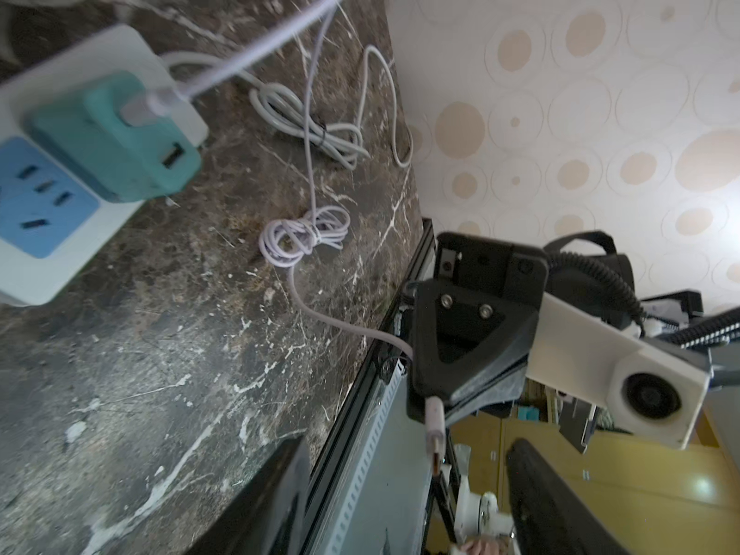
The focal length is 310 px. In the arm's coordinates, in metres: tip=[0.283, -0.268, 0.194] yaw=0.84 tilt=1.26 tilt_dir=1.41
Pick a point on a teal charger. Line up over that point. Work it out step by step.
Teal charger: pixel (141, 163)
Going straight down, the gripper lands at: (72, 390)
Error right in the picture: about -0.016 m, ignoring height (the point only appears right of the landing spot because of the viewpoint)
Error up in the picture: about 0.096 m
Picture right, in the arm's axes = (cos(yaw), sin(yaw)) = (cos(0.84), sin(0.84)) = (0.667, 0.745)
Picture up, in the arm's axes = (-sin(yaw), cos(yaw)) = (-0.745, 0.667)
Move = error right * picture right + error up * picture up = -0.016 * (0.667, 0.745) + 0.096 * (-0.745, 0.667) = (-0.082, 0.052) m
Target = tip + move = (0.283, -0.268) + (-0.082, 0.052) = (0.201, -0.216) m
Distance to move = sqrt((-0.082)^2 + 0.052^2) = 0.097 m
Lined up already (within 0.02 m)? 0.097 >= 0.02, so no
